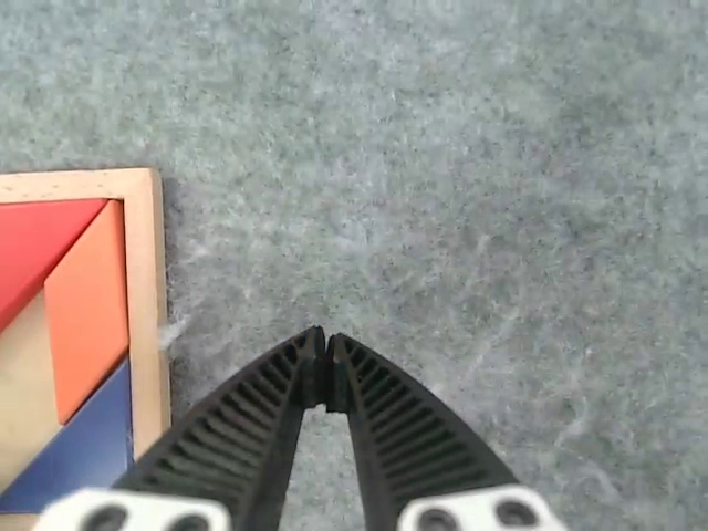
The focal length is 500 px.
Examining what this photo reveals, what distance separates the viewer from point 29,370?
168mm

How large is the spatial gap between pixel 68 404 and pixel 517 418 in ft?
0.487

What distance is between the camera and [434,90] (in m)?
0.178

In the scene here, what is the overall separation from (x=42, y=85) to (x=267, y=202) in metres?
0.090

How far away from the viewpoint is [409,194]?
17.7 cm

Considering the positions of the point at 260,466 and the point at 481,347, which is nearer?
the point at 260,466

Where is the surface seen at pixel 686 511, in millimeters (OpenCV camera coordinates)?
(111, 85, 171)

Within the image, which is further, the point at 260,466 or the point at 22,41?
the point at 22,41

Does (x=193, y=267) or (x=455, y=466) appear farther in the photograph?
(x=193, y=267)

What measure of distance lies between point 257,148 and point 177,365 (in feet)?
0.263

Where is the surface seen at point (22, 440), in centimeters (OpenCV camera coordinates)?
(-11.5, 5.9, 16.7)

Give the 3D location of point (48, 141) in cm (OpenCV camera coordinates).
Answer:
(-11.1, -4.4, 17.5)

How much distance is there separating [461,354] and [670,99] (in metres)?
0.119

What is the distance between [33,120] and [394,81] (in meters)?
0.128

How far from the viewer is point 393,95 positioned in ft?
0.584

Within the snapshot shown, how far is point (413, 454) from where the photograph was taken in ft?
0.290

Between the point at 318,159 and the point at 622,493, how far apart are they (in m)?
0.156

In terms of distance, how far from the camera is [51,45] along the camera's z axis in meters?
0.177

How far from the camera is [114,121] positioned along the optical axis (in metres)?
0.176

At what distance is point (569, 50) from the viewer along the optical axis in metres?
0.180

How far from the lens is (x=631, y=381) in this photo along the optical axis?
173 mm
